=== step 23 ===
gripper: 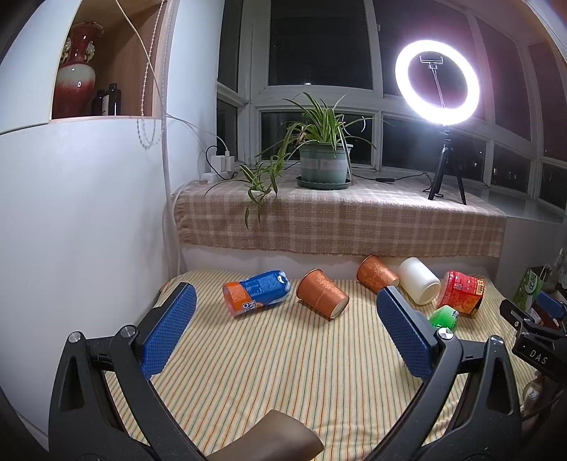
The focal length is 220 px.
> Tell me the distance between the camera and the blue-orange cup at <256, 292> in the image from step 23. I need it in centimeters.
38.0 cm
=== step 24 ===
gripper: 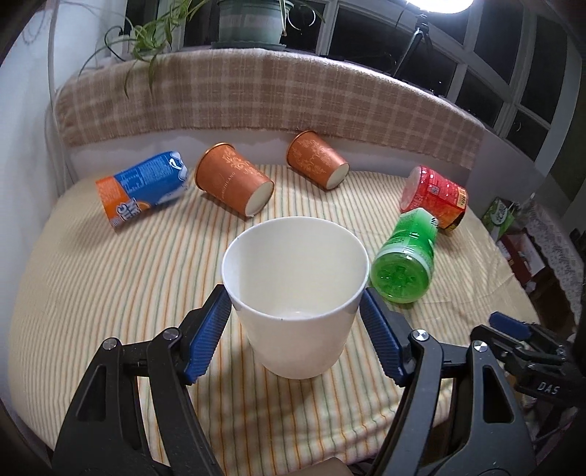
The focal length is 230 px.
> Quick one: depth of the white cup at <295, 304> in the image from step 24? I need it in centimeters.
16.6 cm
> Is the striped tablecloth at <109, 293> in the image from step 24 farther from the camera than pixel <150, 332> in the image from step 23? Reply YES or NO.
YES
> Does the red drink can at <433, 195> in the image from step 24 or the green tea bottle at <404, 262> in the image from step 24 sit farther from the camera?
The red drink can
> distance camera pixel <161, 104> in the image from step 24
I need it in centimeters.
26.8 cm
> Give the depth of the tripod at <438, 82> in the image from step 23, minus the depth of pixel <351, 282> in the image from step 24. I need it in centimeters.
26.0 cm
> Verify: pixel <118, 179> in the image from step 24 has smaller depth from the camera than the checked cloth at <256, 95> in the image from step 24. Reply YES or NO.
YES
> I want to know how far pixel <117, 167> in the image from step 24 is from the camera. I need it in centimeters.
32.0 cm
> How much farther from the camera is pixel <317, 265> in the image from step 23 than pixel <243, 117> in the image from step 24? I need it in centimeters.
19.0 cm
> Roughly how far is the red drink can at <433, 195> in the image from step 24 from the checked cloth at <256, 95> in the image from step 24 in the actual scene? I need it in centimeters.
30.4 cm
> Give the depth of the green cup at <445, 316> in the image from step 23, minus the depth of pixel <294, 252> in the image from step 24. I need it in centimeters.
12.0 cm
